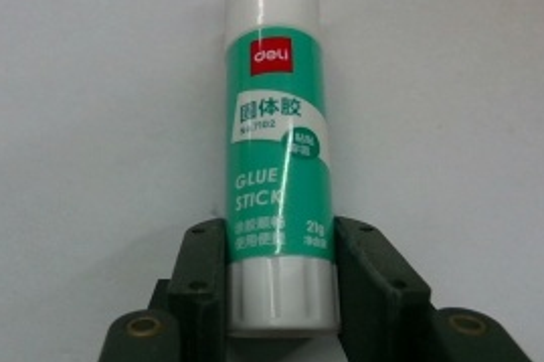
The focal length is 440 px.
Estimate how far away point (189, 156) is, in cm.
12.4
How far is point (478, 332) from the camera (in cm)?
6.3
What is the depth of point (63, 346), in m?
0.11
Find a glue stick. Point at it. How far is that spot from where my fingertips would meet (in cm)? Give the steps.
Where the fingertips would meet: at (280, 253), depth ≈ 11.4 cm
Glue stick: at (282, 298), depth ≈ 7.7 cm
Forward = object depth − fingertip depth = 7.7 − 11.4 = -3.7 cm
Right of the fingertips ≈ -0.3 cm
Down from the fingertips ≈ 0.5 cm
Total distance = √(forward² + right² + down²) = √((-3.7)² + (-0.3)² + 0.5²) = 3.7 cm
